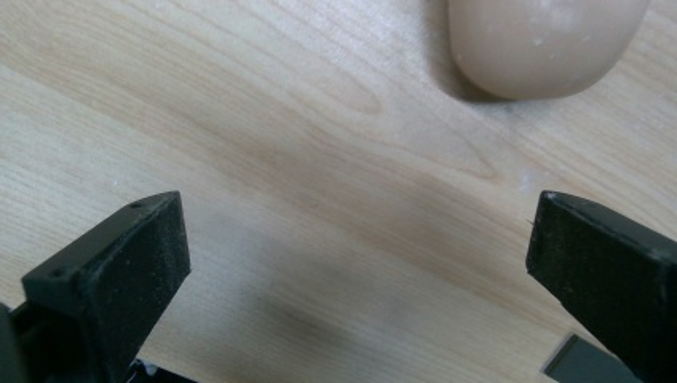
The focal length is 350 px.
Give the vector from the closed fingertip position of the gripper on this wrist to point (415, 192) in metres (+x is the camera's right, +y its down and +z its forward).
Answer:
(0.019, -0.006, 0.010)

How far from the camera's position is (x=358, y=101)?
11.5 centimetres

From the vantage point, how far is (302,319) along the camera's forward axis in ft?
0.430

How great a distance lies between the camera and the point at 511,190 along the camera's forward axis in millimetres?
124

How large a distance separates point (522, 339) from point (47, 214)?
182mm

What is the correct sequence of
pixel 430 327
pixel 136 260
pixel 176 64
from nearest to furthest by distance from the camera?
pixel 136 260
pixel 176 64
pixel 430 327

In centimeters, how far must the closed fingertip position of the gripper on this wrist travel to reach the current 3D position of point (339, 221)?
1.4

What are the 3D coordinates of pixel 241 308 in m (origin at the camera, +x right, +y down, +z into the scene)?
(-0.036, 0.044, 0.129)

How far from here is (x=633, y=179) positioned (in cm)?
12.5

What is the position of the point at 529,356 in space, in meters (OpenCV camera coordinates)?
(0.077, 0.067, 0.139)

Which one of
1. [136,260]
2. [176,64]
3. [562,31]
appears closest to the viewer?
[136,260]

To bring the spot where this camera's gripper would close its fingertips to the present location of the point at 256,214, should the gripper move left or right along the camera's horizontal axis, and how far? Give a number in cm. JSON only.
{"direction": "left", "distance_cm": 3.7}

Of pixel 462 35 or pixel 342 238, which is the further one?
pixel 342 238

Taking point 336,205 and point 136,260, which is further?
point 336,205

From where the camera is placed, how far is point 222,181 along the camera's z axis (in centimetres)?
11.9

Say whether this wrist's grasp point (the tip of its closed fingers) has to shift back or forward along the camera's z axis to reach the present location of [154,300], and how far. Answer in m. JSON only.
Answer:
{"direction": "back", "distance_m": 0.040}

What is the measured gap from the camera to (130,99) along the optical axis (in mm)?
112

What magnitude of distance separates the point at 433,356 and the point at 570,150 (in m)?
0.093

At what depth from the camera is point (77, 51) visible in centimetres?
10.8

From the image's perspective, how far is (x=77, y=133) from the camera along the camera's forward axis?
0.113 metres

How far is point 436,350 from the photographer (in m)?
0.136

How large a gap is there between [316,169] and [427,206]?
41mm

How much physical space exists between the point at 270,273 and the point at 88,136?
76mm

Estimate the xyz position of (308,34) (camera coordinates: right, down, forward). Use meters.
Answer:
(-0.009, -0.050, 0.110)

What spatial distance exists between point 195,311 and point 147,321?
6.3 centimetres

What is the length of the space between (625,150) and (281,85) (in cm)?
12.3

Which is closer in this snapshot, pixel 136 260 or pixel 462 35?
pixel 136 260
